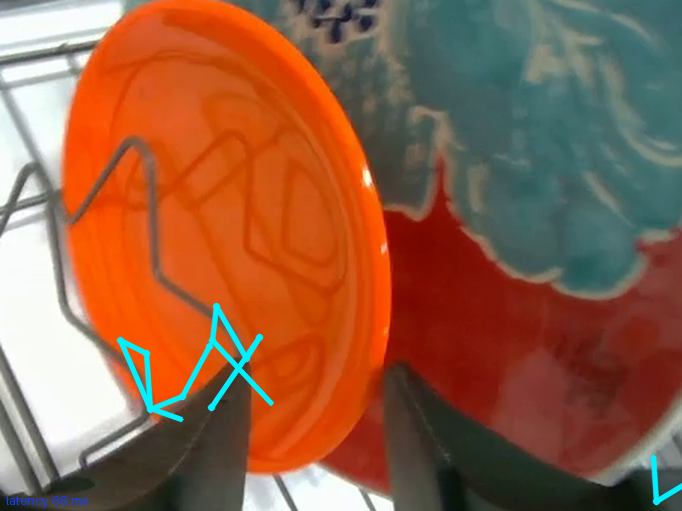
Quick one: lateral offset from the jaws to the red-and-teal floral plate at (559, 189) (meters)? 0.056 right
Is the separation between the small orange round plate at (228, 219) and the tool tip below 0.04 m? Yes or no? No
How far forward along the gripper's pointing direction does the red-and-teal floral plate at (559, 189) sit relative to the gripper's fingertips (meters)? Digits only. 0.025
